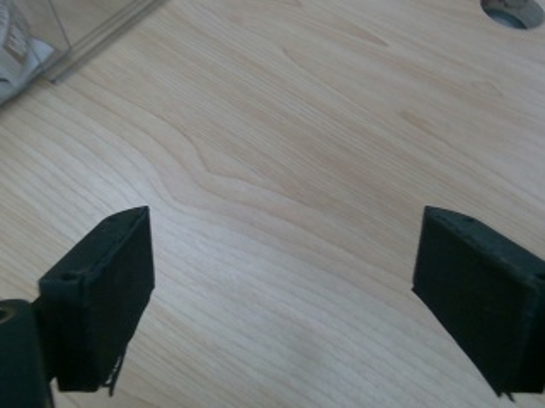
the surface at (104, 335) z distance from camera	68 mm
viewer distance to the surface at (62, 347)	63 mm
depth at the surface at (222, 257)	184 mm
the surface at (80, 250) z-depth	71 mm
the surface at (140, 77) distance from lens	234 mm
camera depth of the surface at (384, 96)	245 mm
